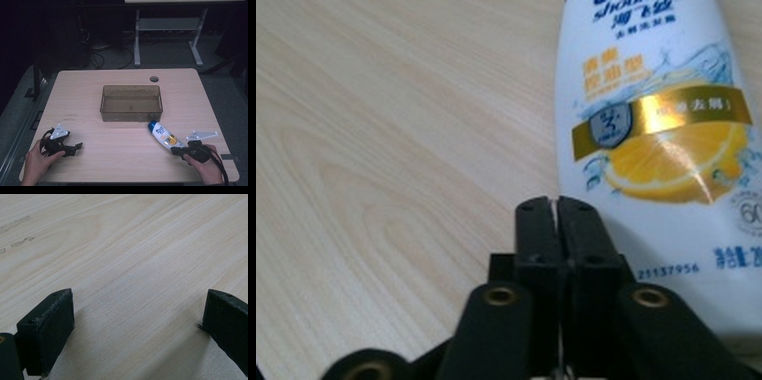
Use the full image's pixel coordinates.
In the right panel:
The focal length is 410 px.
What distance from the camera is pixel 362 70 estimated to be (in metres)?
0.220

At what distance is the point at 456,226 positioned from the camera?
0.519 feet

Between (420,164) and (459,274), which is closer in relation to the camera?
(459,274)

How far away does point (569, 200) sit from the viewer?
115 millimetres

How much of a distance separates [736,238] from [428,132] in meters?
0.132

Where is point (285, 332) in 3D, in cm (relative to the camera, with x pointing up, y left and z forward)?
(-5.5, 8.6, 15.6)

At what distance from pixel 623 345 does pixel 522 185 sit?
0.333 feet

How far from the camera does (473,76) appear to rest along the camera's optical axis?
0.638 ft

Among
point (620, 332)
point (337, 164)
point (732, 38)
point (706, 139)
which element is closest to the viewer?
point (620, 332)

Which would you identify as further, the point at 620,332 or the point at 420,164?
the point at 420,164

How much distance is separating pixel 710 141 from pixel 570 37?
2.70 inches

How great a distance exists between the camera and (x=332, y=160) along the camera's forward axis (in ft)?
0.634

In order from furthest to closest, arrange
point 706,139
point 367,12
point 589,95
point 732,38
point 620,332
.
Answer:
point 367,12
point 732,38
point 589,95
point 706,139
point 620,332

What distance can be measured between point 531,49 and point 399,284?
120 mm

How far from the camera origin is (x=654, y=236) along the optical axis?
0.103 m

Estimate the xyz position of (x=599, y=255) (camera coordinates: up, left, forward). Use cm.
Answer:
(-1.2, -1.6, 7.4)

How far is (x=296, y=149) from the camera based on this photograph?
0.204 m

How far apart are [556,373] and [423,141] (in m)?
0.129

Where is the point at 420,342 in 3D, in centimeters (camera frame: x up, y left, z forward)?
(-5.3, 3.0, 14.0)

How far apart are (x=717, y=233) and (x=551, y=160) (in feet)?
0.242

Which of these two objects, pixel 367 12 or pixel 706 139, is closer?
pixel 706 139

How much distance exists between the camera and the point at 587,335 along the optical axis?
7.3cm

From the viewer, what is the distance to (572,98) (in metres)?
0.138
